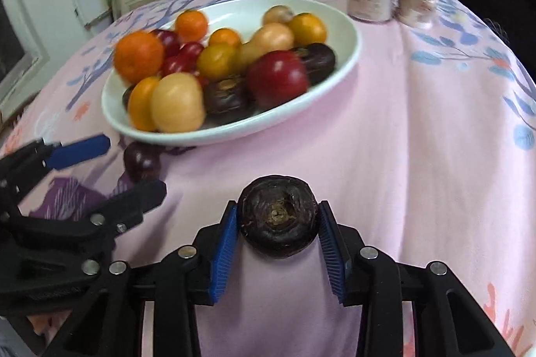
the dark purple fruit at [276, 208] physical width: 3.9 cm
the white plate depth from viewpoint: 28.6 cm
